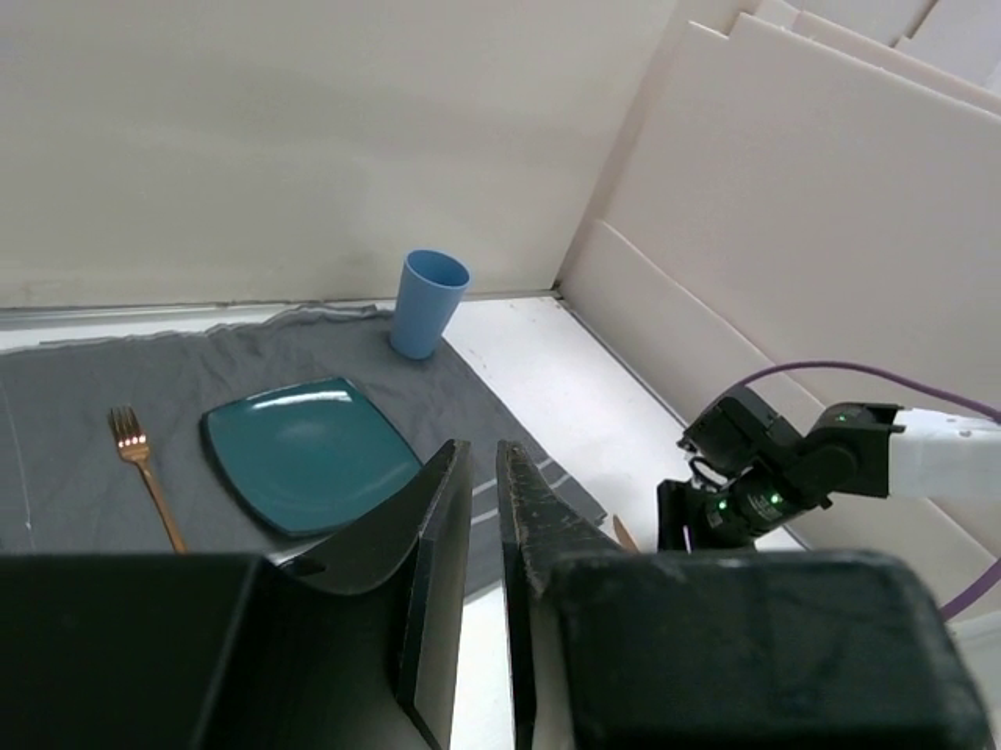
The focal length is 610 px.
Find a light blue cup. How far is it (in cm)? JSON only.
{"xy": [432, 280], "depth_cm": 80.5}
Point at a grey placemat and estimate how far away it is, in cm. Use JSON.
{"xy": [71, 499], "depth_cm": 49.3}
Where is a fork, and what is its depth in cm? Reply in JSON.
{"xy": [133, 446], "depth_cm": 54.9}
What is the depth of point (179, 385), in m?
0.619
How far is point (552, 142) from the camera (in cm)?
92.7
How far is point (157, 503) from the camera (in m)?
0.517
